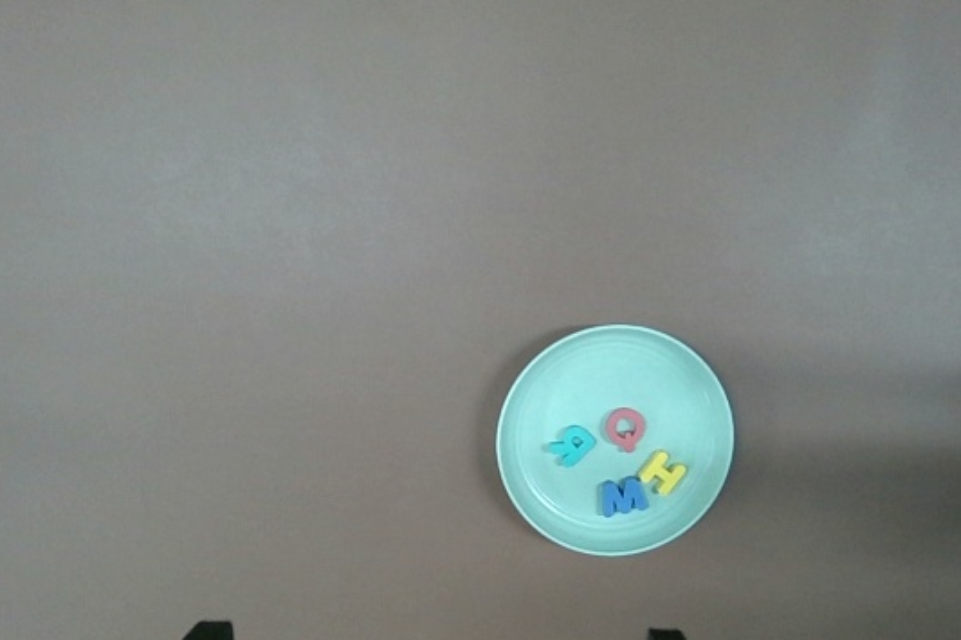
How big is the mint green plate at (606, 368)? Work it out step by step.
Physical size ≈ 19.8 cm
Edges: (496, 439), (732, 439)
Size in the image = 732 − 496 = 236 px
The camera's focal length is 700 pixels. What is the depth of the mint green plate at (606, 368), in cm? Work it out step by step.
Distance = focal length × physical size ÷ size in the image = 700 × 19.8 ÷ 236 = 58.7 cm
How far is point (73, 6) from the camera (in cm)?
54.8
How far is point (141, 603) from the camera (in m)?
0.64
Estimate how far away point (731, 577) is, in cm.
63.5
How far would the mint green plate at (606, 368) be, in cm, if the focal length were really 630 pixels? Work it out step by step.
Distance = focal length × physical size ÷ size in the image = 630 × 19.8 ÷ 236 = 52.9 cm
